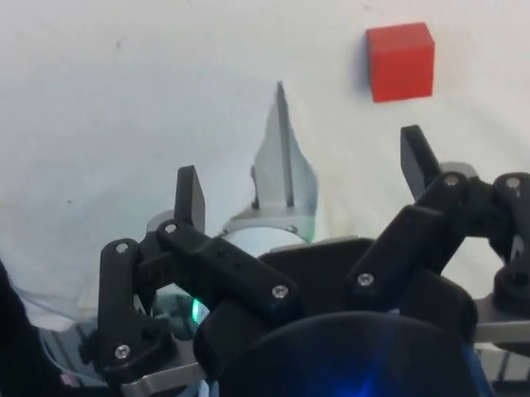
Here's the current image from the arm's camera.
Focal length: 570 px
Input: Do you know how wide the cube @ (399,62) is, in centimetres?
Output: 5.5 cm
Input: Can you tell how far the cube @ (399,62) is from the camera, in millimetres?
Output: 483 mm
